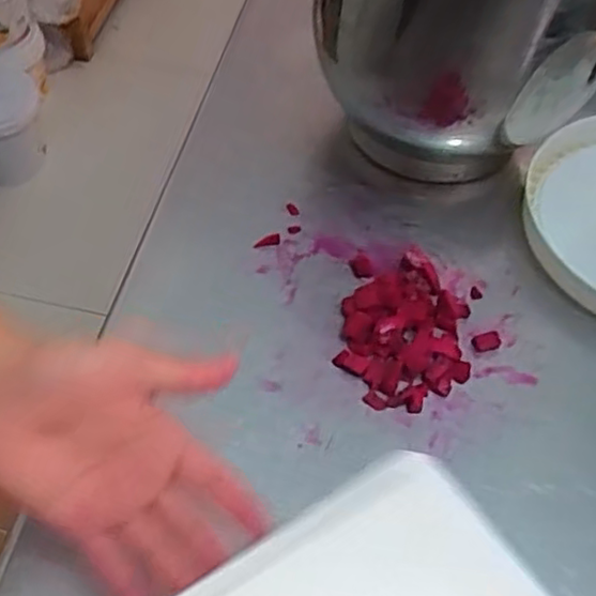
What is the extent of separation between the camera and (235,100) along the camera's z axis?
0.70 metres

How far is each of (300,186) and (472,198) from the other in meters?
0.14

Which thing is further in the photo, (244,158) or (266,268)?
(244,158)

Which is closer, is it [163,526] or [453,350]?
[163,526]

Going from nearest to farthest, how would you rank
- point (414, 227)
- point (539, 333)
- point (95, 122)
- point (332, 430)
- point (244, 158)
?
1. point (332, 430)
2. point (539, 333)
3. point (414, 227)
4. point (244, 158)
5. point (95, 122)

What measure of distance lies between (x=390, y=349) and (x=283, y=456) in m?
0.10

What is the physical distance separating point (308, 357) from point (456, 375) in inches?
3.83

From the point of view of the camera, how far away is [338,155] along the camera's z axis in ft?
1.97

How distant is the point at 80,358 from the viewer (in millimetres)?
311

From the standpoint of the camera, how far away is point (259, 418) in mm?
461

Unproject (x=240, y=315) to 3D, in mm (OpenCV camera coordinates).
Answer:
(-42, 13, 506)

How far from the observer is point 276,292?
0.52 metres

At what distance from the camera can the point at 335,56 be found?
540 mm

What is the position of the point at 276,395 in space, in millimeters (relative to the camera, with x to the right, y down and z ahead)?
(-15, 65, 474)

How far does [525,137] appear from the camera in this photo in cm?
53.0

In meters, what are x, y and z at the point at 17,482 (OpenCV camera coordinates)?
(-0.128, 0.084, 0.312)

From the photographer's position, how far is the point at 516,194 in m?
0.59

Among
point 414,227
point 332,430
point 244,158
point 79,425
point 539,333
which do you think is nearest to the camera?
point 79,425

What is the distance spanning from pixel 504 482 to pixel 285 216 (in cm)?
24.9

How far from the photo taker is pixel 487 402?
0.48 metres

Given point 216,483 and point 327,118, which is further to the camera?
point 327,118

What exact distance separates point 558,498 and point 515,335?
4.41 inches

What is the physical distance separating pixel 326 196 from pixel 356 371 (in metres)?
0.17
